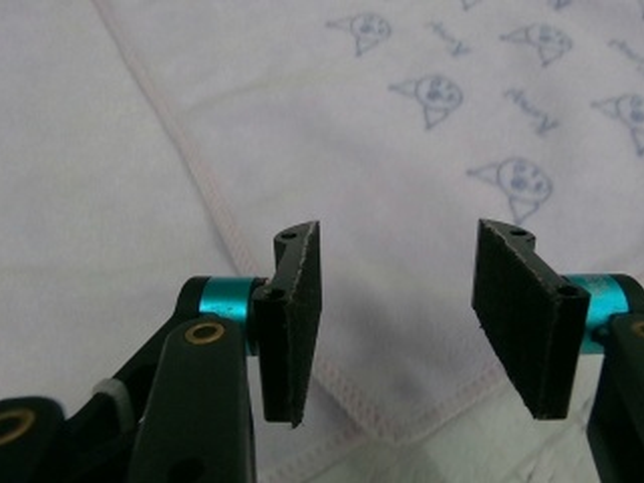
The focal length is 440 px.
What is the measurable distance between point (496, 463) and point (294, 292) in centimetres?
8.3

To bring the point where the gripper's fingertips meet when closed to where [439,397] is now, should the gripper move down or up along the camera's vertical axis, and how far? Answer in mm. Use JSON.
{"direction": "down", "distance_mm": 39}

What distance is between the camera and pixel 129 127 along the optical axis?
7.42 inches

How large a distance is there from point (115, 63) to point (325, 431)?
0.621ft

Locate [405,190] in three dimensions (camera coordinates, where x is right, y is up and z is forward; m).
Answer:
(0.031, 0.019, 0.160)

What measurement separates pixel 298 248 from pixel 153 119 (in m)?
0.13

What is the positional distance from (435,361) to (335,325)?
33 millimetres

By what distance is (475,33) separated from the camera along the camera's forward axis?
202mm

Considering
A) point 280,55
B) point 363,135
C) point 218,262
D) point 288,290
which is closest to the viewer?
point 288,290

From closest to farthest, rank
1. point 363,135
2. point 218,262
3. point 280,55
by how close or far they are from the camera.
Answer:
point 218,262 < point 363,135 < point 280,55

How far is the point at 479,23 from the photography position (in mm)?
206

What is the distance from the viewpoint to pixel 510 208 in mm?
153

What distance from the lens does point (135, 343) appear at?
0.462 feet

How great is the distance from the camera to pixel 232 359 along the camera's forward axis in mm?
63

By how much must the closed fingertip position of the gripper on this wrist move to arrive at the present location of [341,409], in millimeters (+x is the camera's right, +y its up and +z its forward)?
(-11, -42, 13)

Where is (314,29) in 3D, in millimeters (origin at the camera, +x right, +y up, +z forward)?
(-3, 103, 212)

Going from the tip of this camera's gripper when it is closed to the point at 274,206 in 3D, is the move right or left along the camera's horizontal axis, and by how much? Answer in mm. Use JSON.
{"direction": "left", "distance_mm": 34}

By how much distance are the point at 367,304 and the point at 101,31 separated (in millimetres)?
196

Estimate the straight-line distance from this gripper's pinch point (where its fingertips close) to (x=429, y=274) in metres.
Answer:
0.04

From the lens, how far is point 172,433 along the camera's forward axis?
0.05 metres

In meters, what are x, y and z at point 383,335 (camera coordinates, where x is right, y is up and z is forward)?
(0.019, -0.029, 0.134)

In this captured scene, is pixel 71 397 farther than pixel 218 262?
No

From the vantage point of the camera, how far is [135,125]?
0.19 metres

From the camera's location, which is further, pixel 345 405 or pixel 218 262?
pixel 218 262

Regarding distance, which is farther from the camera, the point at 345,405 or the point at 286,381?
the point at 345,405

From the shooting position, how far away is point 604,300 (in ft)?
0.24

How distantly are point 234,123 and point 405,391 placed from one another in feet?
0.41
